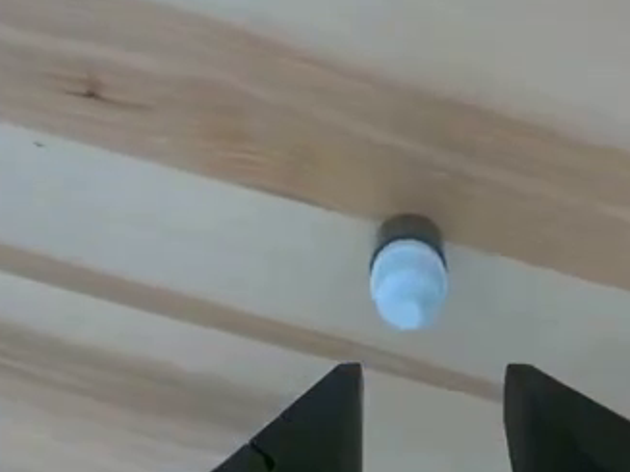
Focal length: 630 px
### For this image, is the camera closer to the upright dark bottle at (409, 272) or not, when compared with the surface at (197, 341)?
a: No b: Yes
b

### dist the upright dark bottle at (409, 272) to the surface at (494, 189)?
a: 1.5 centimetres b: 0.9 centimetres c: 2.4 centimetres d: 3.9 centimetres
d

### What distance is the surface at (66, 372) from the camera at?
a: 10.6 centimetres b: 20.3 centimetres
b

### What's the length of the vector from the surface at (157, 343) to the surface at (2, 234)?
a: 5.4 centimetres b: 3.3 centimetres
a

